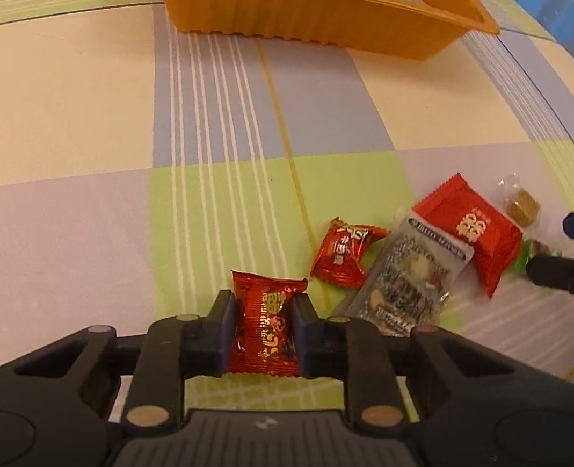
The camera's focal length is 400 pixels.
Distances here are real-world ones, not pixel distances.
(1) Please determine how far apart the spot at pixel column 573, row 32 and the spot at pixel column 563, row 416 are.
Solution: roughly 47.2 inches
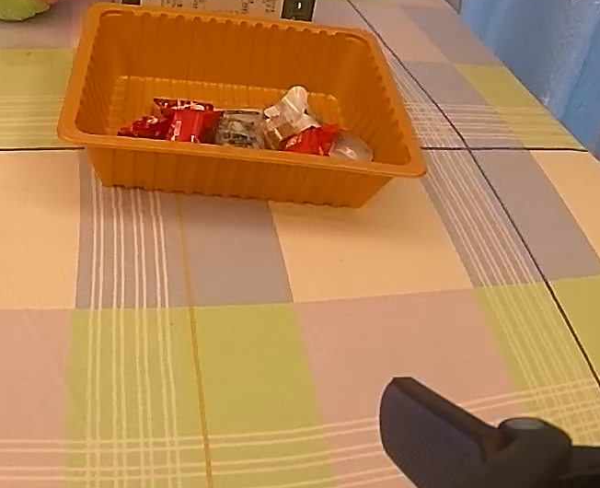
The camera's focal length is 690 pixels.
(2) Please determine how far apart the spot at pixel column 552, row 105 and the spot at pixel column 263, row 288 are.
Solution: roughly 32.6 inches
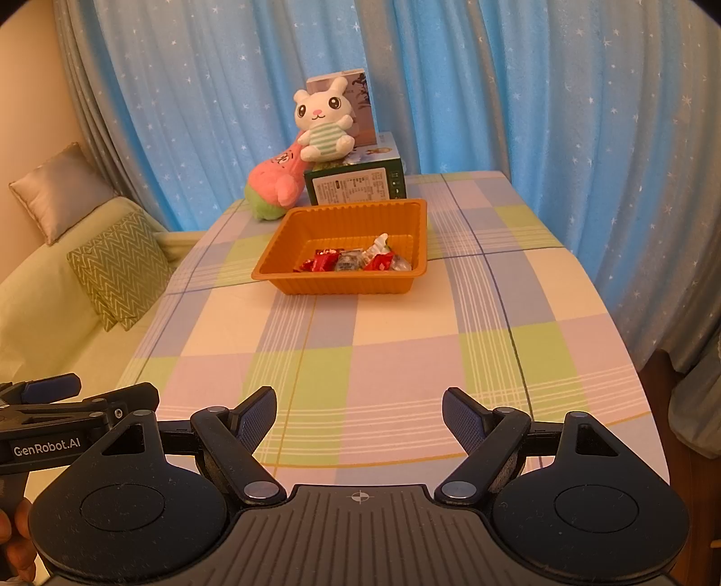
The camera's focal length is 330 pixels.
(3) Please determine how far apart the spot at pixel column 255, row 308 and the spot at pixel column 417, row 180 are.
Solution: roughly 21.3 inches
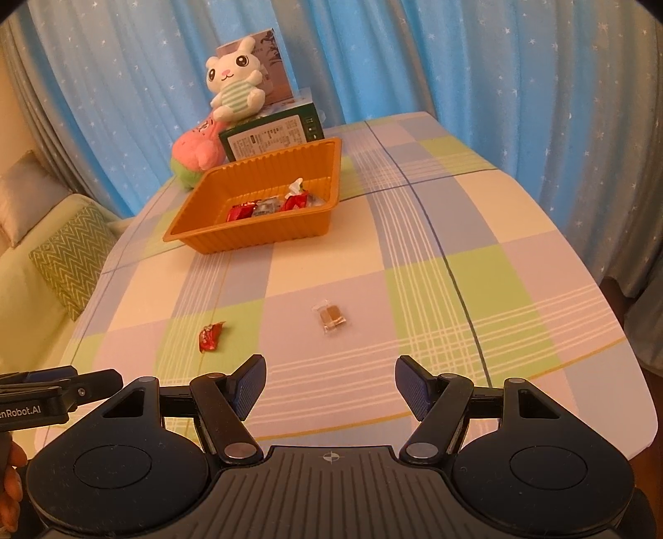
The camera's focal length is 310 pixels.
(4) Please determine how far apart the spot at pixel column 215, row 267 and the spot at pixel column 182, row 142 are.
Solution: roughly 16.0 inches
